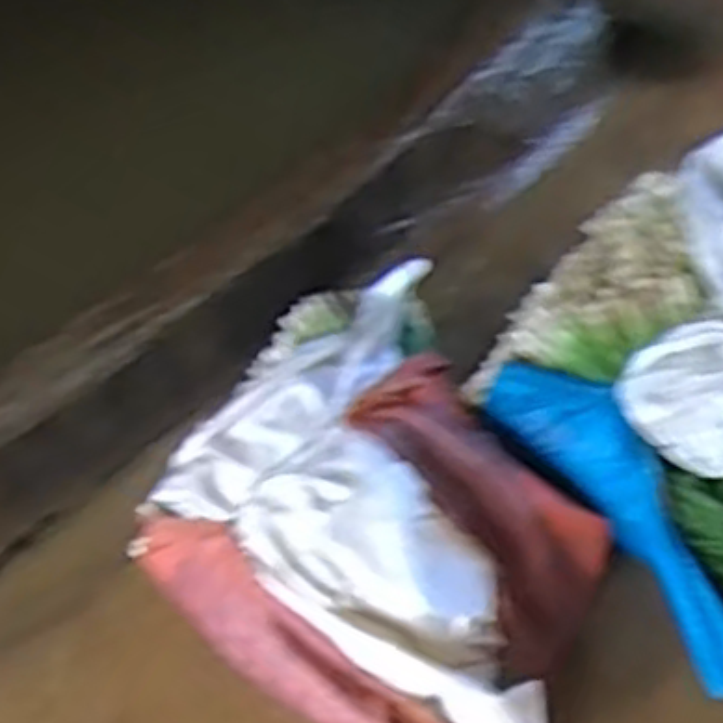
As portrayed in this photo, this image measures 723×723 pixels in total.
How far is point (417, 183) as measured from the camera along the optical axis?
217.3 centimetres

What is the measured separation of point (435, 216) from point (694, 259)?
719mm

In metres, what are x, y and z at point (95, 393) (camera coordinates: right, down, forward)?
(-0.398, 0.049, 1.832)

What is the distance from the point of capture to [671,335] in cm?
152.0

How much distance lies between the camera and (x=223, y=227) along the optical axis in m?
2.052

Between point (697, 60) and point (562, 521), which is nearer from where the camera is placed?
point (562, 521)

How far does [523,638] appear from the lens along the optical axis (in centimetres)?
149.7

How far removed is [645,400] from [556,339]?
15.9cm

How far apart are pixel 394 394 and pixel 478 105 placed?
0.845 metres

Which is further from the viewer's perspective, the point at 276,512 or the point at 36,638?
the point at 36,638

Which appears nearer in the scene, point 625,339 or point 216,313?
point 625,339

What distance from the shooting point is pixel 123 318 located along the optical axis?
1.877 meters

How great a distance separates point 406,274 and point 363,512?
1.139ft

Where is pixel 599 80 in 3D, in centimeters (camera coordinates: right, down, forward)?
(48.6, -57.2, 242.7)

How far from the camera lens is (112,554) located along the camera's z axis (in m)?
1.760

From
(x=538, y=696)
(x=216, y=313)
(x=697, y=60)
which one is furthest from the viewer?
(x=697, y=60)

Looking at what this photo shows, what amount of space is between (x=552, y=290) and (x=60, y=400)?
746 mm

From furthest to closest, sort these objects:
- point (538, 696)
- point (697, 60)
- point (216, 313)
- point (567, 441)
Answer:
point (697, 60) > point (216, 313) > point (567, 441) > point (538, 696)

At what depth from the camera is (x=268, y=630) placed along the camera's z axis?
146.1 cm

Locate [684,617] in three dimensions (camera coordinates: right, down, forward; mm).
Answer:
(425, 337, 1518)

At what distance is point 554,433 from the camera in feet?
5.138

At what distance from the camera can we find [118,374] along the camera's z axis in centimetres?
184.8

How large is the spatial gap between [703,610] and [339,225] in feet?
3.073
